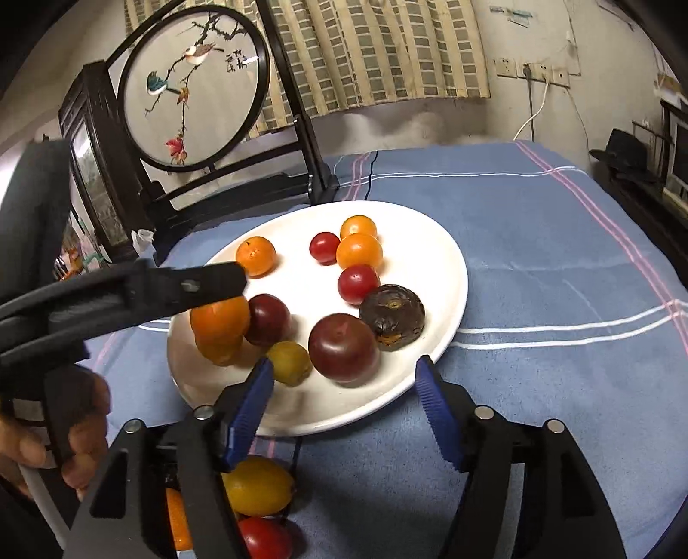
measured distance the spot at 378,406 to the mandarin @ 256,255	20 cm
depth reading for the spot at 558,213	23 cm
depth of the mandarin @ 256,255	26 cm
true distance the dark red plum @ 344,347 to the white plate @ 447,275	10 cm
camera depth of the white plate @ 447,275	18 cm
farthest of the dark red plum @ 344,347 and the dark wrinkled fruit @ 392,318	the dark wrinkled fruit
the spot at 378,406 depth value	12 cm
